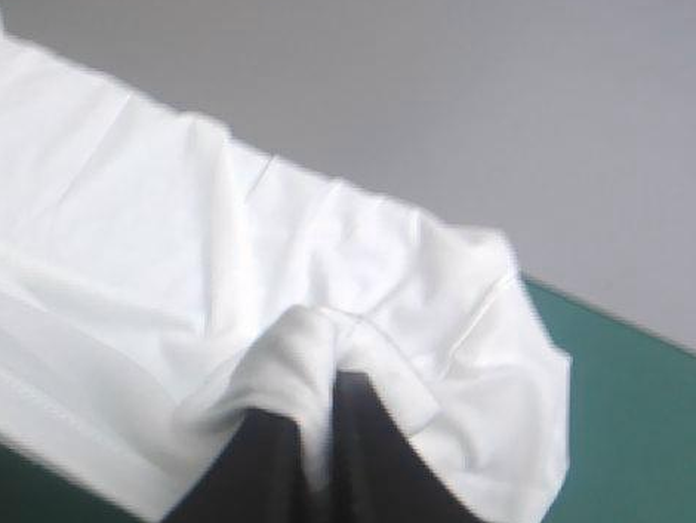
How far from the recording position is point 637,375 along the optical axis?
49.9cm

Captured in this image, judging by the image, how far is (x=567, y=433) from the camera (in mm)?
470

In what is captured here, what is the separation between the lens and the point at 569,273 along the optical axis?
0.553 metres

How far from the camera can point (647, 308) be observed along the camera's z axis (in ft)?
1.777

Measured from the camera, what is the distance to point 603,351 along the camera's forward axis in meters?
0.507

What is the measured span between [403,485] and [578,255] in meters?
0.507

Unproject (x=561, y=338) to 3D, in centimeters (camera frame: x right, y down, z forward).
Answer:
(14.4, 5.2, 50.9)

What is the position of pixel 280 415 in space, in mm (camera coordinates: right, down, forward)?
(-9, 21, 102)

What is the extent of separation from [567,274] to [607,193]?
0.095m

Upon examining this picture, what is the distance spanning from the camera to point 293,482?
0.299 feet

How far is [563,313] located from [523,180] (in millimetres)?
131

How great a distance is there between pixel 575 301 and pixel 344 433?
0.457 meters

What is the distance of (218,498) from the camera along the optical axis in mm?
82

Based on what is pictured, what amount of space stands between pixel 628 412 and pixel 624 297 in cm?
9.6

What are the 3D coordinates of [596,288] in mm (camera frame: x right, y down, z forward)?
(179, 19, 547)

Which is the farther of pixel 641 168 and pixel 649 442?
pixel 641 168

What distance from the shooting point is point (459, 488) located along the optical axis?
1.417 ft

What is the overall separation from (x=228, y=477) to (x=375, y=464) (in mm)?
18

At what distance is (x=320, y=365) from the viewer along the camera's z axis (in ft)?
0.376

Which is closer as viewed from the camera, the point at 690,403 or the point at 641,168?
the point at 690,403
